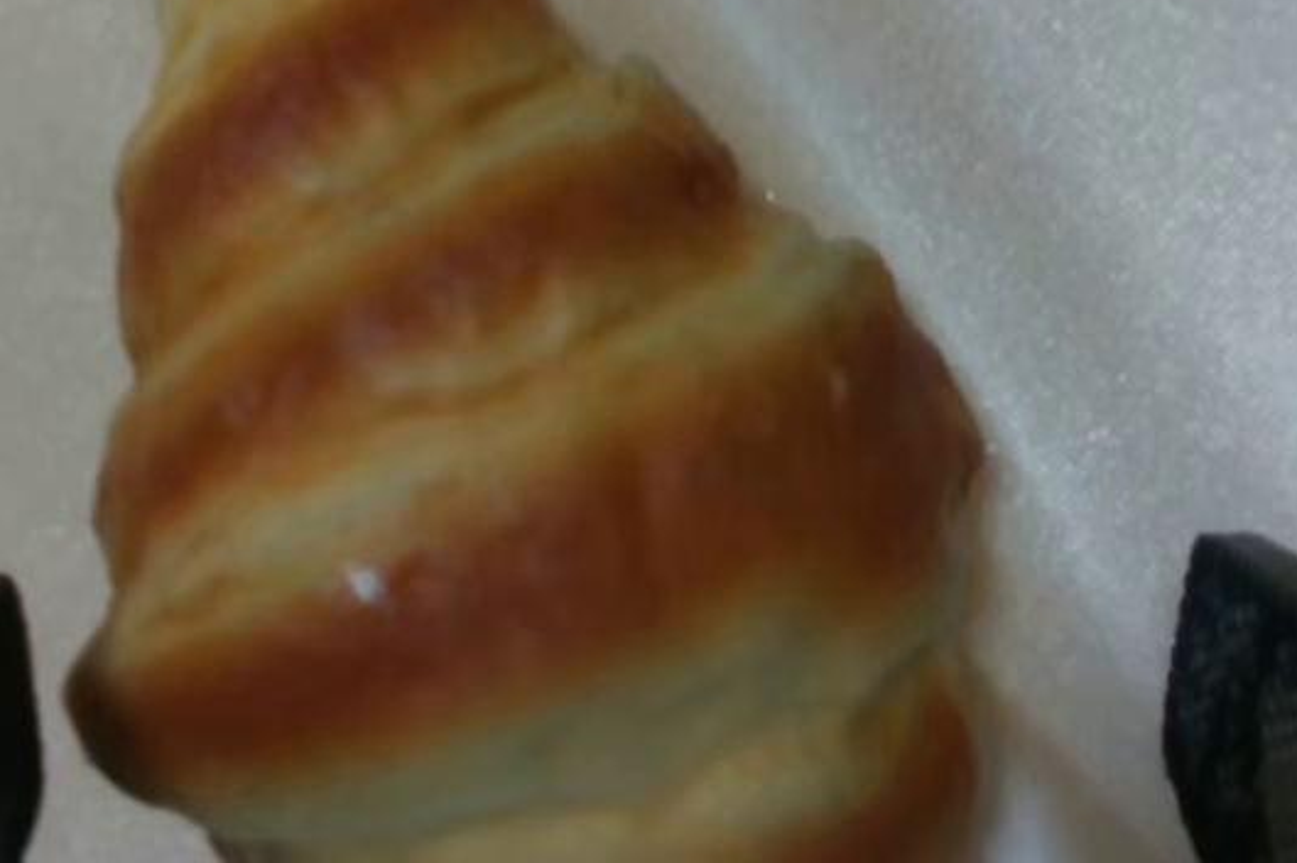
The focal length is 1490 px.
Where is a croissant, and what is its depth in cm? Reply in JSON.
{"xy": [516, 422], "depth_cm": 11.0}
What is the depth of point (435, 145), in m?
0.12
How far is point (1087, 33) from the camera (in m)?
0.15
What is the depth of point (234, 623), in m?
0.11
